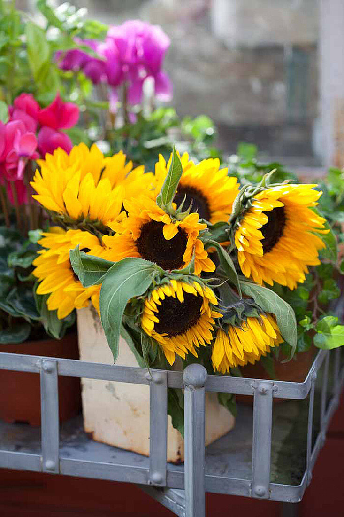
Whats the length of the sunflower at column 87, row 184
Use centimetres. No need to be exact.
13
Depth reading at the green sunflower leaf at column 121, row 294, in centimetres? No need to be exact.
88
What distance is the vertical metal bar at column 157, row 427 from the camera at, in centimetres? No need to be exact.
96
